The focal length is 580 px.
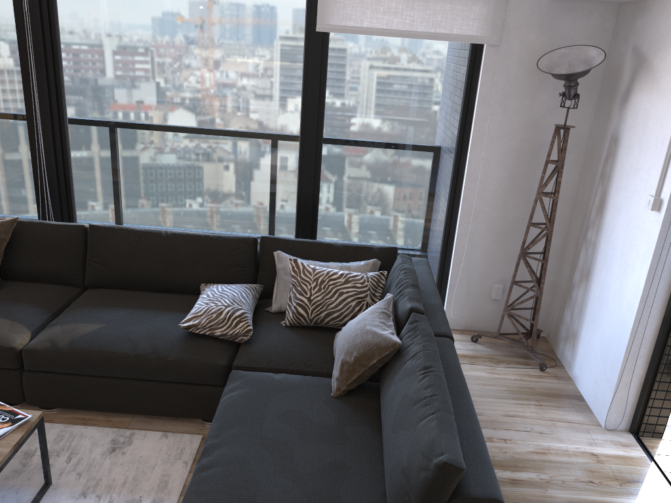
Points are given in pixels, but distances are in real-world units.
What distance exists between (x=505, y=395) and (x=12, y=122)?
3.36 m

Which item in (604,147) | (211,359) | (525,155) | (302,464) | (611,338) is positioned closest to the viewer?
(302,464)

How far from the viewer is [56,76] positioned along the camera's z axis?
11.4 ft

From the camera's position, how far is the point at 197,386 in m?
2.69

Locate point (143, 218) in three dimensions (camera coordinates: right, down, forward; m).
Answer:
(-1.25, -0.27, 3.78)

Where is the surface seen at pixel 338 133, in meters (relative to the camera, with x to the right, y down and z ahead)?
(0.02, -0.78, 3.55)

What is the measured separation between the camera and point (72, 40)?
11.2ft

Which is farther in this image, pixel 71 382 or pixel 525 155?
pixel 525 155

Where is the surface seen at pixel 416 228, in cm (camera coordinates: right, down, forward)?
(52, -21, 375)

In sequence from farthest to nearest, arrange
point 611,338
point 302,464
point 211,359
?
point 611,338 → point 211,359 → point 302,464

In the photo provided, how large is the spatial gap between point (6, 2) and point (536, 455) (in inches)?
149

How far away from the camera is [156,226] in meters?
3.80

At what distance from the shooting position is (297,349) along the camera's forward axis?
275cm

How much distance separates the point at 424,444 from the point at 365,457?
0.40m

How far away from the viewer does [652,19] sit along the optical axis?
9.17 feet

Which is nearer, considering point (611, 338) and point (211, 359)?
point (211, 359)

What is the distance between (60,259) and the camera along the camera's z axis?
10.6ft

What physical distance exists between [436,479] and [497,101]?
94.8 inches

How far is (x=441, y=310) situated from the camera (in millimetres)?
2786

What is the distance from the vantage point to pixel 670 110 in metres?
2.58

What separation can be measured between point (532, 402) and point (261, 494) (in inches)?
71.8

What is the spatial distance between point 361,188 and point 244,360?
4.82 feet

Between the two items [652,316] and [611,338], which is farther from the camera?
[611,338]
